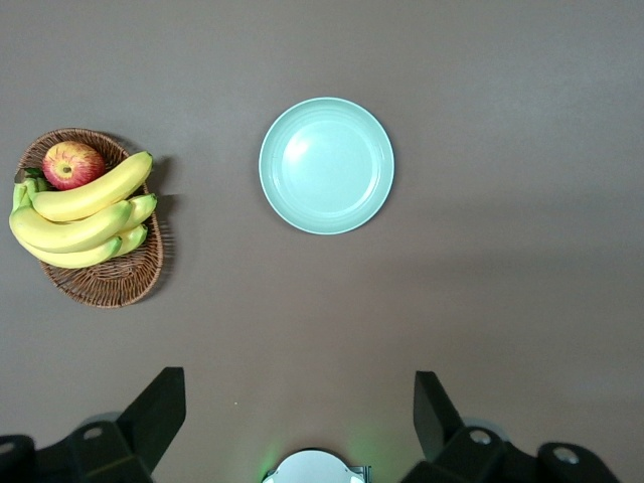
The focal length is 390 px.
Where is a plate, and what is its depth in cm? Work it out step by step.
Location: (327, 153)
Edge pixels: (326, 98), (326, 233)
Apparent size = 233 - 98 = 135 px
Real size ~ 19.8 cm
Distance = focal length * real size / apparent size = 390 * 19.8 / 135 = 57.2 cm
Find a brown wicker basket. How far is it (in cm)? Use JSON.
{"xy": [117, 282], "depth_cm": 63.7}
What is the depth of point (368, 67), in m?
0.566
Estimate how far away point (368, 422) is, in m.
0.693
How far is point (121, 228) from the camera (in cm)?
54.8
